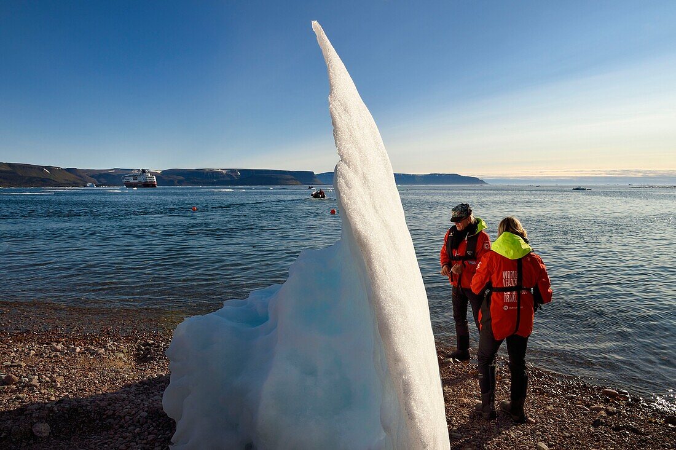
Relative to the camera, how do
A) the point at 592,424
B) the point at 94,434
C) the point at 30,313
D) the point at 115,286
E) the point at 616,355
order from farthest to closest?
the point at 115,286, the point at 30,313, the point at 616,355, the point at 592,424, the point at 94,434

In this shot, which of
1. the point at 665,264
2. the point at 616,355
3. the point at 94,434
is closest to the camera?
the point at 94,434

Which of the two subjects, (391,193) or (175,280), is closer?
(391,193)

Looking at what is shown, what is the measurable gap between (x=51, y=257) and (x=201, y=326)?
16.9 m

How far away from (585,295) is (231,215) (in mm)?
34496

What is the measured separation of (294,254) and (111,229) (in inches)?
671

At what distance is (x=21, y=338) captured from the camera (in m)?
7.23

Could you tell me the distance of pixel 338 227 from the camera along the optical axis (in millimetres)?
29984

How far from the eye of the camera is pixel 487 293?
439 centimetres

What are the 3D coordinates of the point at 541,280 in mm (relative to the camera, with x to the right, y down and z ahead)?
(2363, 645, 4148)

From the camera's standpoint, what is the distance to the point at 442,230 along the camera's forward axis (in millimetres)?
25578

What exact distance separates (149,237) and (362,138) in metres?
23.7

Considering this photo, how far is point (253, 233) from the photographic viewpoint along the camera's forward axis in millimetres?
24641

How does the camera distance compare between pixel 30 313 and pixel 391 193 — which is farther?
pixel 30 313

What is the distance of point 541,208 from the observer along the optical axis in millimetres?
48000

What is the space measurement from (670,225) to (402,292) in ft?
123

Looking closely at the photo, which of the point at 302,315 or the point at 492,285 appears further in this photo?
the point at 492,285

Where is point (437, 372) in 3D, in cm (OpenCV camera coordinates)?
(74, 110, 267)

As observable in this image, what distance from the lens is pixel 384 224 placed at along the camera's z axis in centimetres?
214

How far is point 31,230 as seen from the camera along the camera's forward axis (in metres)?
25.4

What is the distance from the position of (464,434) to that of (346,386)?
2.40 meters

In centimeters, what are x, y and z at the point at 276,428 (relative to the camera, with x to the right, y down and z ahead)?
(-49, 162, 285)

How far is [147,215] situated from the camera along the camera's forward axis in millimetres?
38031
